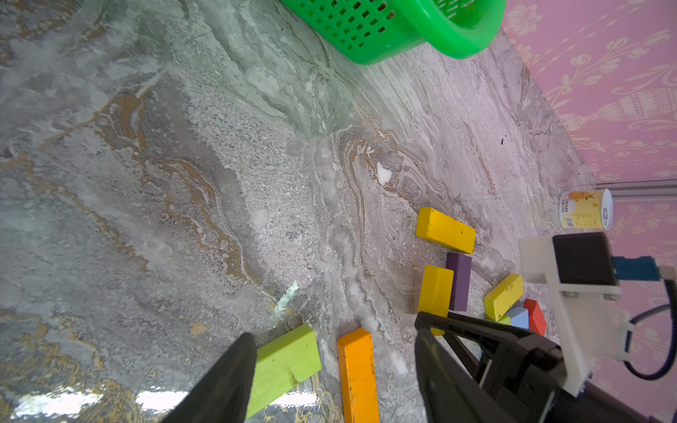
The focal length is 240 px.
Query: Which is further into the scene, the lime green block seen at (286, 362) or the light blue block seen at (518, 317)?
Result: light blue block
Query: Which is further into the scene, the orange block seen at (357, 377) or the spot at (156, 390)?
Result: orange block seen at (357, 377)
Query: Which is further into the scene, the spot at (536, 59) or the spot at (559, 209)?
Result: spot at (559, 209)
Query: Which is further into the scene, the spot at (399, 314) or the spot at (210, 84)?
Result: spot at (399, 314)
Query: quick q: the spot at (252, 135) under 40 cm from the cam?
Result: Yes
